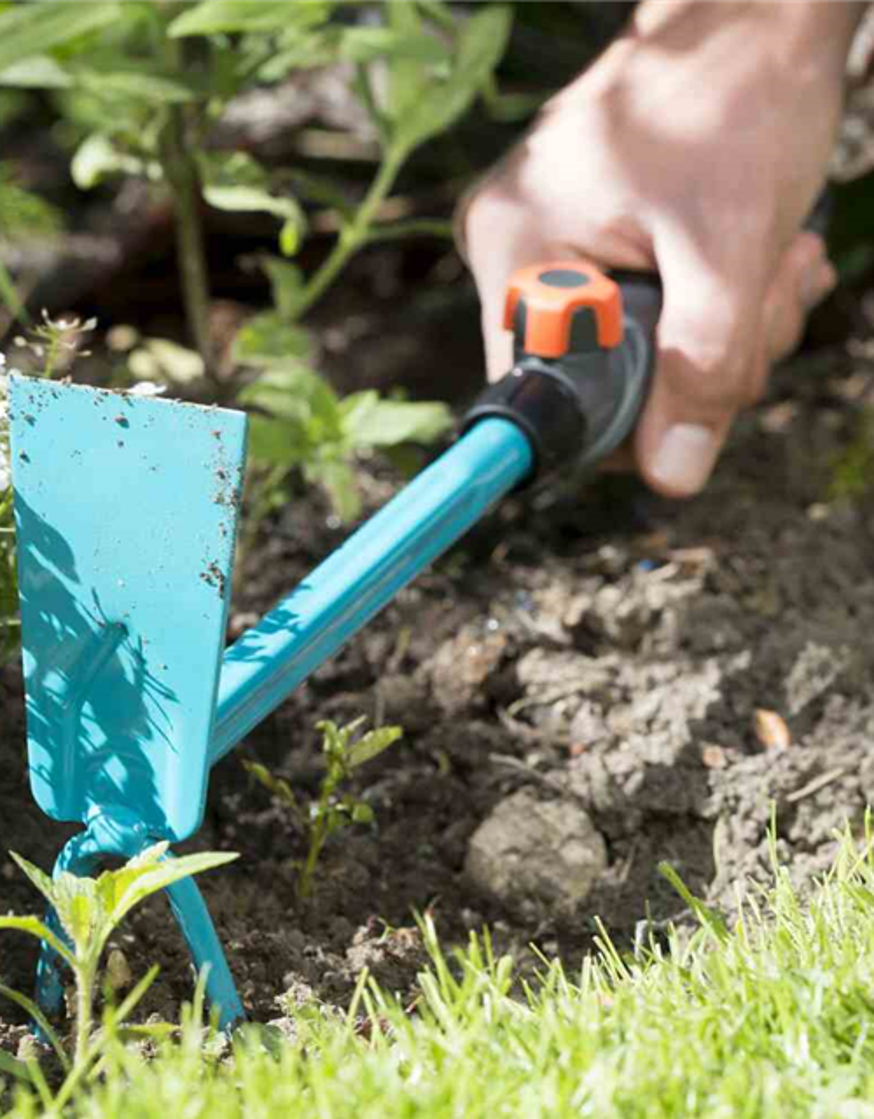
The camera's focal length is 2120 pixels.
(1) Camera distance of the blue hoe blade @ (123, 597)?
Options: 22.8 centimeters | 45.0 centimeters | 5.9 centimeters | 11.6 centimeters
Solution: 45.0 centimeters
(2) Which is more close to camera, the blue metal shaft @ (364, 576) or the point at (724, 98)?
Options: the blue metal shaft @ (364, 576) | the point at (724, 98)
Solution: the blue metal shaft @ (364, 576)
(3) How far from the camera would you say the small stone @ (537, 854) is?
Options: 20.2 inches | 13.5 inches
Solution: 20.2 inches
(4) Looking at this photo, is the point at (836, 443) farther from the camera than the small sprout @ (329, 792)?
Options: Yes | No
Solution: Yes
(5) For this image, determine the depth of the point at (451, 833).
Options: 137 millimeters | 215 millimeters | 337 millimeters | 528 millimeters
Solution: 528 millimeters
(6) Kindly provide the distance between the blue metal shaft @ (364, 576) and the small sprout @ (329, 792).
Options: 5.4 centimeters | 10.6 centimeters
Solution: 5.4 centimeters
